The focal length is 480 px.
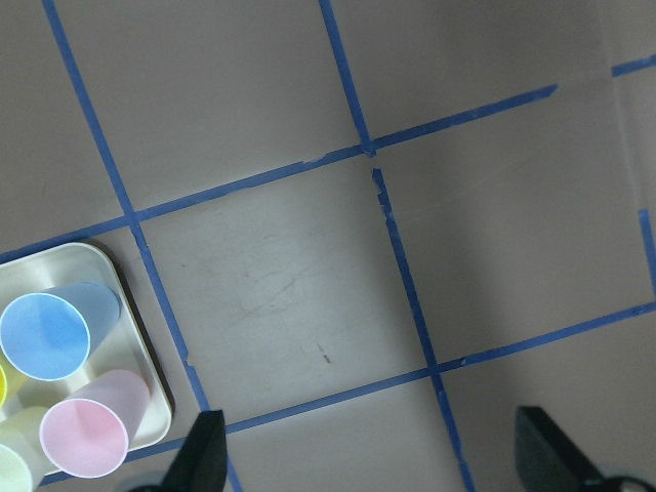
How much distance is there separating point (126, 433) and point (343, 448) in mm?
221

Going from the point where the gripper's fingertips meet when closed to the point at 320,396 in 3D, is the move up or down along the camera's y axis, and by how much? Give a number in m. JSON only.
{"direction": "down", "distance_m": 0.098}

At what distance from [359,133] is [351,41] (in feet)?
0.271

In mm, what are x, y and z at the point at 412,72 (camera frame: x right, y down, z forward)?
(76, -163, 440)

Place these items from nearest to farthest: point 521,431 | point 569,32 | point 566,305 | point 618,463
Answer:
point 521,431 → point 569,32 → point 566,305 → point 618,463

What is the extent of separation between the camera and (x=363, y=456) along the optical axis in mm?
509

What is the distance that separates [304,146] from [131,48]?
7.09 inches

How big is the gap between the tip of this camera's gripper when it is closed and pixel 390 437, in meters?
0.378

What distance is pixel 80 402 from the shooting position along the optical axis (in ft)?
1.416

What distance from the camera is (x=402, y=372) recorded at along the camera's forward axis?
1.618 feet

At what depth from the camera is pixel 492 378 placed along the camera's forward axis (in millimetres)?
495

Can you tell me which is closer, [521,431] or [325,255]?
[521,431]

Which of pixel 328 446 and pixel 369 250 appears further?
pixel 328 446

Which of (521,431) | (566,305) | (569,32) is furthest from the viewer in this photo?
(566,305)

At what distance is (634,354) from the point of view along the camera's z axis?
0.492m

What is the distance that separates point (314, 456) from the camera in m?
0.509

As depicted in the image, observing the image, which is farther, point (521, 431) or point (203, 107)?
point (203, 107)

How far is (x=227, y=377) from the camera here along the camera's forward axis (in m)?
0.493

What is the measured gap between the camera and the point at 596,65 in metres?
0.440

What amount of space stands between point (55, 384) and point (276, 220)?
285mm

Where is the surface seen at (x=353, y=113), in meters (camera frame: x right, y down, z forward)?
(0.021, -0.126, 0.446)

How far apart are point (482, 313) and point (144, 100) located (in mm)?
387

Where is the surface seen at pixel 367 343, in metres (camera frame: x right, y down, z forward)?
(0.038, 0.098, 0.487)

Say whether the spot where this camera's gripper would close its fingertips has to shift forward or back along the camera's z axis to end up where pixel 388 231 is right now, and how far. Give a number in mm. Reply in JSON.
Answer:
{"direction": "forward", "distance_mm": 306}

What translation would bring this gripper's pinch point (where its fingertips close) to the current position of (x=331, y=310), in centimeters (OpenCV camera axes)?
(-1.2, 0.5, 32.0)

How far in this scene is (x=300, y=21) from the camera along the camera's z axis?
1.415 ft

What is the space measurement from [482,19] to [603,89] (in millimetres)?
132
